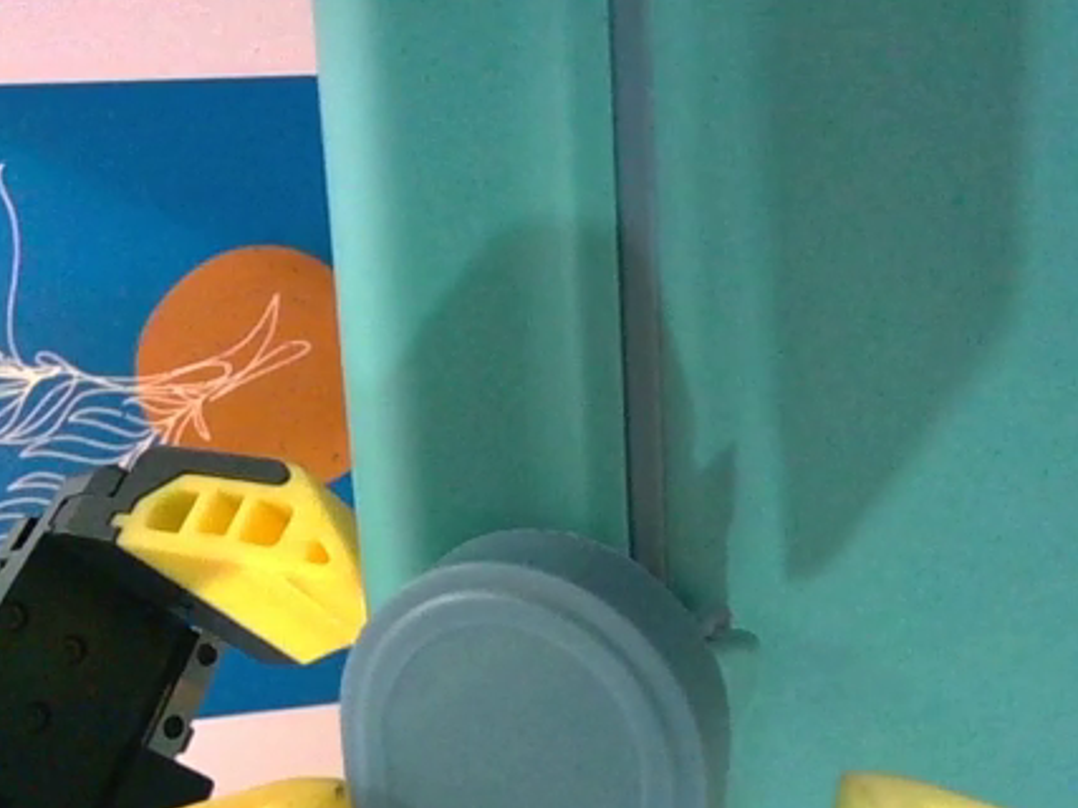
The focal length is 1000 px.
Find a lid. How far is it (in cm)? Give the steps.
Position in the image: (536, 713)
Opposite edges: (354, 796), (720, 796)
Apparent size = 720 - 354 = 366 px
True size ≈ 3.4 cm
Depth = focal length * true size / apparent size = 1000 * 3.4 / 366 = 9.3 cm
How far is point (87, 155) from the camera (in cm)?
61.7
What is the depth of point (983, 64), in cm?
9.4
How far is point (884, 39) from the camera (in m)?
0.093
